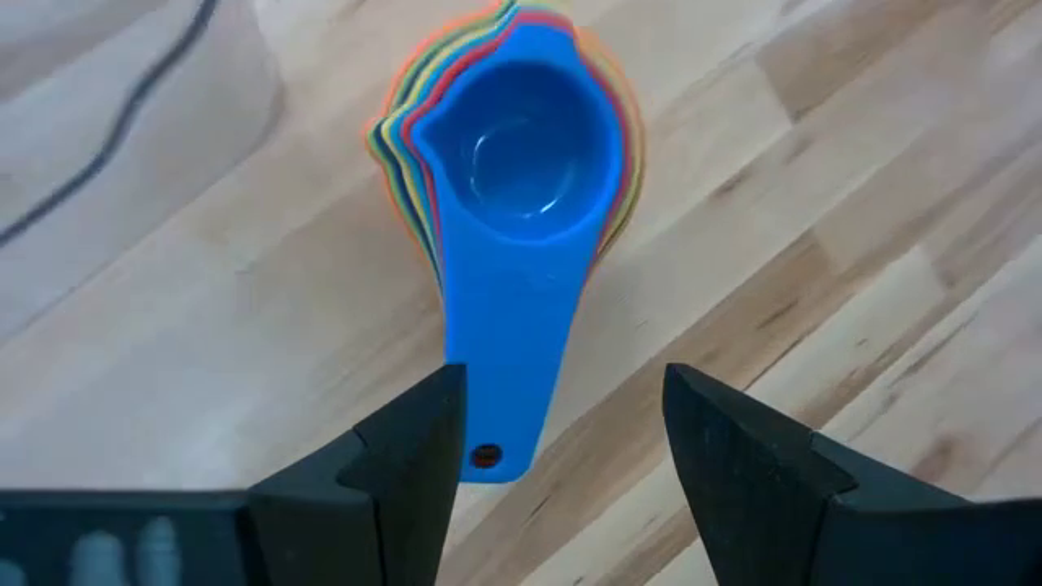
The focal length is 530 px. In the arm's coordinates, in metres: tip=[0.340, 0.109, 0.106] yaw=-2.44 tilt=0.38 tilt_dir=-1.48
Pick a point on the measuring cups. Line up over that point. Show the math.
Measuring cups: pixel (507, 155)
Where the gripper would land: (524, 358)
Offset right in the image ≈ -0.004 m
Offset up in the image ≈ 0.059 m
Image right, in the arm's axes = (cos(yaw), sin(yaw)) = (cos(-2.44), sin(-2.44)) = (-0.764, -0.645)
Image up, in the arm's axes = (-sin(yaw), cos(yaw)) = (0.645, -0.764)
Move = offset right * image right + offset up * image up = -0.004 * (-0.764, -0.645) + 0.059 * (0.645, -0.764) = (0.041, -0.042) m
New position = tip + move = (0.340, 0.109) + (0.041, -0.042) = (0.381, 0.067) m
Distance to move = sqrt(0.041^2 + (-0.042)^2) = 0.059 m
Lined up to begin with (within 0.02 m)? 0.059 >= 0.02, so no
